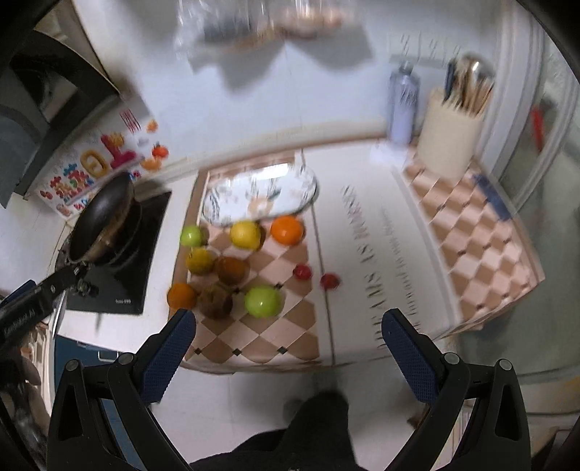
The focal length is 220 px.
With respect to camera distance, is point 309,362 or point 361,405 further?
point 361,405

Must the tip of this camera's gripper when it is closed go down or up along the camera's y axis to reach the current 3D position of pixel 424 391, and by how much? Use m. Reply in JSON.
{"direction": "down", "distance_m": 0.018}

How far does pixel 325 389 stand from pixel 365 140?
3.435 ft

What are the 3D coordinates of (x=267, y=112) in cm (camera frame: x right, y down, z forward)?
(-5.7, -35.9, 52.5)

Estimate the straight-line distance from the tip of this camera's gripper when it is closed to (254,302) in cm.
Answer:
24.7

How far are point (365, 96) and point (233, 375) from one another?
1.302 metres

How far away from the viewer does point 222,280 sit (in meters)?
0.405

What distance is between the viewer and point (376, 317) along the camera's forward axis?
1.127ft

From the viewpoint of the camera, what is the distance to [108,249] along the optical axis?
1.417ft

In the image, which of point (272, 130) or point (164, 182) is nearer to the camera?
point (272, 130)

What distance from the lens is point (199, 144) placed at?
0.586m

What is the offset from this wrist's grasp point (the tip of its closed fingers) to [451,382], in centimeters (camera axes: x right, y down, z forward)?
(5.4, 0.9, -7.9)

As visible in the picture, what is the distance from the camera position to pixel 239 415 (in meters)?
0.889

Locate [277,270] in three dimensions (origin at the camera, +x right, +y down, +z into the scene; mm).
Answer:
(-22, 46, 425)

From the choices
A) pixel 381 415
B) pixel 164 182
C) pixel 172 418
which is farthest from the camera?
pixel 172 418

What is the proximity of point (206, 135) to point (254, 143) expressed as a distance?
14.6 cm

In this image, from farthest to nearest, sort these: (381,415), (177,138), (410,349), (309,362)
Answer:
(381,415) → (177,138) → (309,362) → (410,349)

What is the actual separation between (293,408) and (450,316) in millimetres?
906

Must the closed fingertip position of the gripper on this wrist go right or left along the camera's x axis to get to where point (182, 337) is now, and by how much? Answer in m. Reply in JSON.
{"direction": "left", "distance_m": 0.051}

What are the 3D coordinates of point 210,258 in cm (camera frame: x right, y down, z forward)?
(-15.9, 2.5, 43.6)

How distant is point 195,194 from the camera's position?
0.597 meters

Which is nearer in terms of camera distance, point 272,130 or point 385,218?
point 385,218

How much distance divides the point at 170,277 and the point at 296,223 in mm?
313

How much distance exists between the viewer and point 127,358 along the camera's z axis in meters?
0.063

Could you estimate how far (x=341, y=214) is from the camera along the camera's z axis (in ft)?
1.521

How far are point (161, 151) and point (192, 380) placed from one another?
1.158 metres

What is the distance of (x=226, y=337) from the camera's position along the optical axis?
37.2 cm
